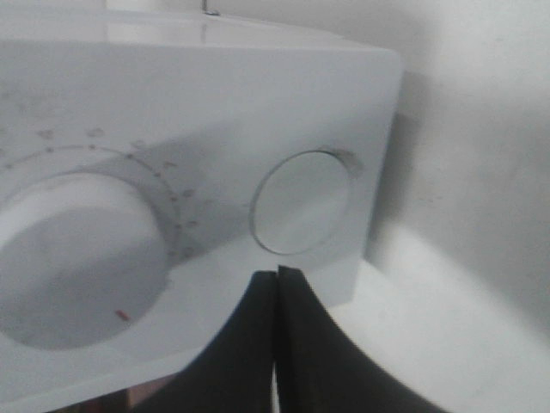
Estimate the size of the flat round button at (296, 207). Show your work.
Physical size ≈ 3.7 cm
Edges: (272, 252), (327, 151)
Apparent size = √((327 - 272)² + (252 - 151)²) = 115 px
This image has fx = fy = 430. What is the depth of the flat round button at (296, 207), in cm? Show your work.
Distance from the camera = focal length × physical size / apparent size = 430 × 3.7 / 115 = 13.8 cm
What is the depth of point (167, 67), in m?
0.100
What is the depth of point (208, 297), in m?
0.133
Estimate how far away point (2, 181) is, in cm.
9.4
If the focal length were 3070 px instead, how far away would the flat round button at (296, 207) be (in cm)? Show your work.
Distance from the camera = focal length × physical size / apparent size = 3070 × 3.7 / 115 = 98.8 cm
